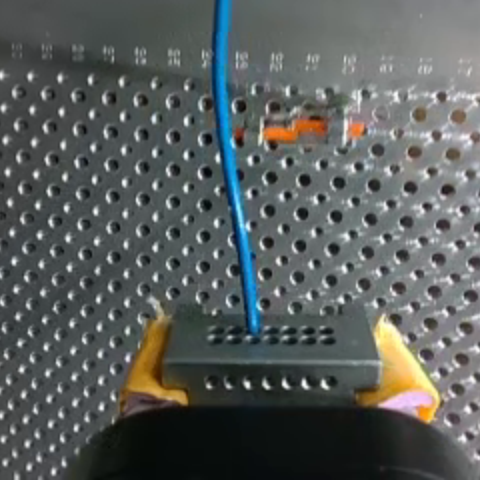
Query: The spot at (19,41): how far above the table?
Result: 0.0 cm.
